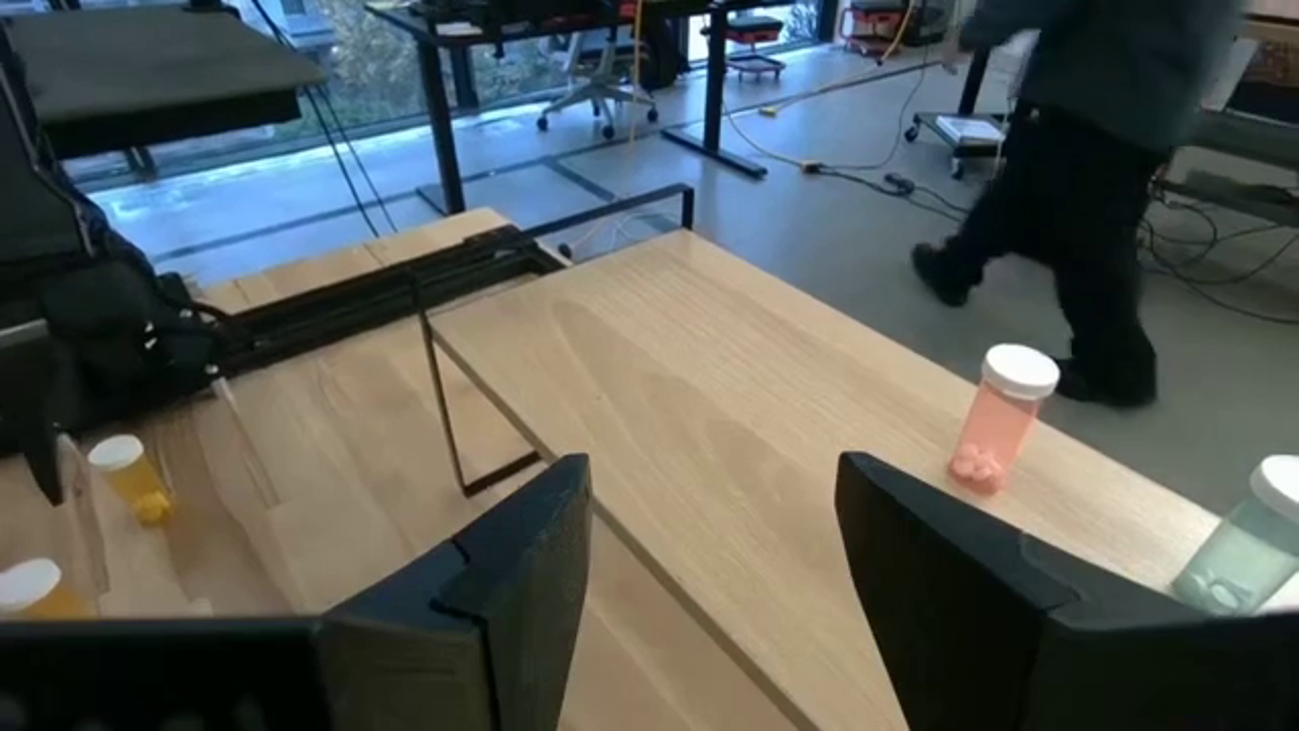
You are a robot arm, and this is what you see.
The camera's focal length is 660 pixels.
Q: Can u tell how long the pink bottle is
A: ~6.6 centimeters
Q: Which one is less deep in the scene, the pink bottle or the shelf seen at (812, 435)?
A: the pink bottle
